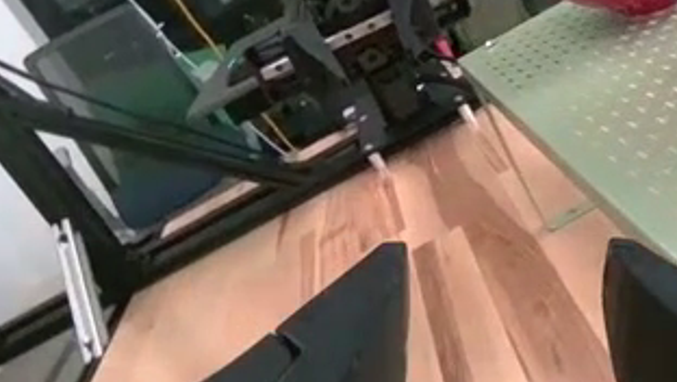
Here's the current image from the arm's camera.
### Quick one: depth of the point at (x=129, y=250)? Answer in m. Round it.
0.82 meters

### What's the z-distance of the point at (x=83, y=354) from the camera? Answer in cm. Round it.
73 centimeters

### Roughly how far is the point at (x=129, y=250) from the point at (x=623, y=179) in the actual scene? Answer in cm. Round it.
68 centimeters

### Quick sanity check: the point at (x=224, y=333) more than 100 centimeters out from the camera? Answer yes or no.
No

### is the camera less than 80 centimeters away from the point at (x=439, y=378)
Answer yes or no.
Yes

